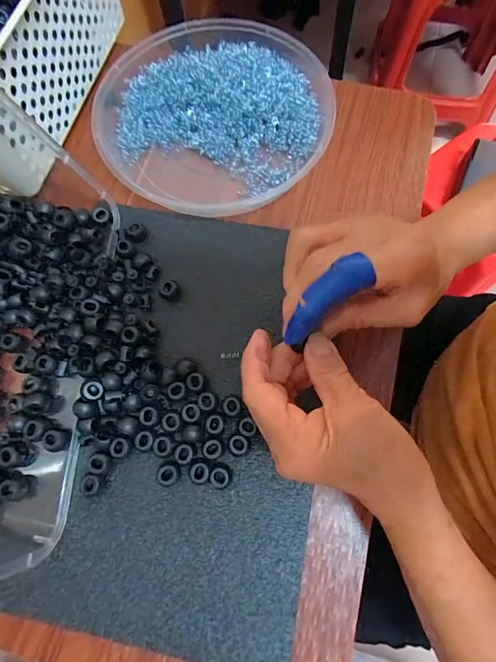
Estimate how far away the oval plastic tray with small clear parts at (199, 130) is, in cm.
37.3
